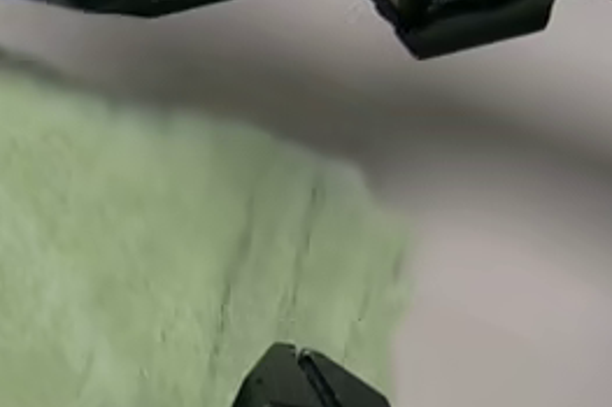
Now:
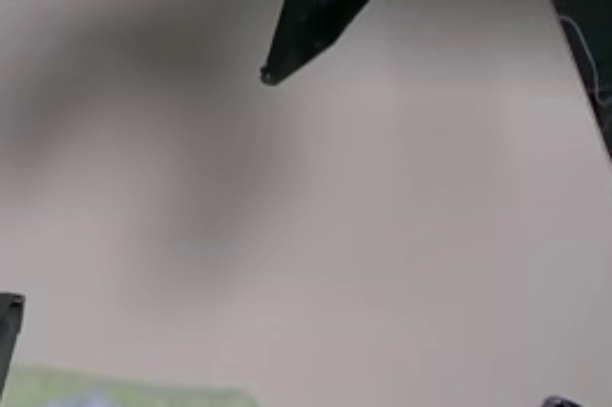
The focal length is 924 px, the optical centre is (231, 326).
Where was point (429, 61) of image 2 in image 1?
out of view
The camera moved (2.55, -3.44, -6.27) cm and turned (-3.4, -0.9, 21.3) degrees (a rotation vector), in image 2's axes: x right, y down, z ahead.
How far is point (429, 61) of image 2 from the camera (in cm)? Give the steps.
In image 1: out of view, so can't triangulate
Depth by eye ≈ 36.5 cm
